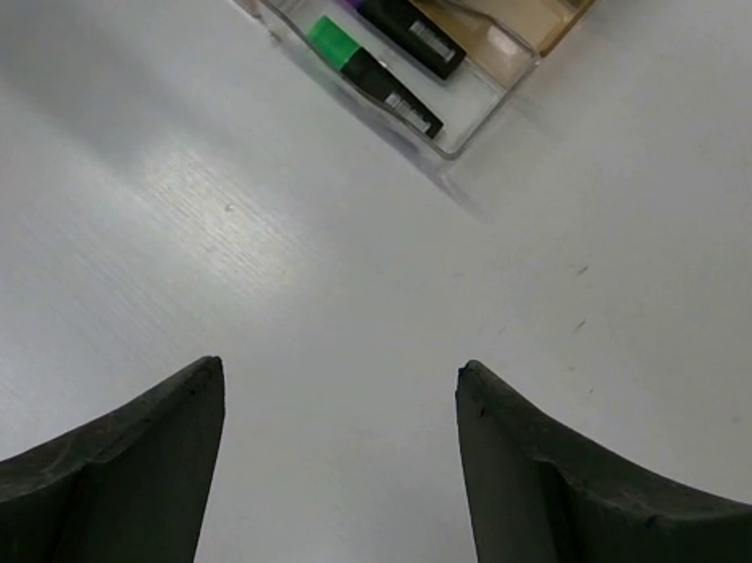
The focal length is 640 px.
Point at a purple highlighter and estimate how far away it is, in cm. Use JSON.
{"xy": [389, 10], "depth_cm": 40.2}
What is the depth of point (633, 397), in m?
0.41
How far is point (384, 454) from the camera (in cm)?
40.5
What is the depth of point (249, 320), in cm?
40.8
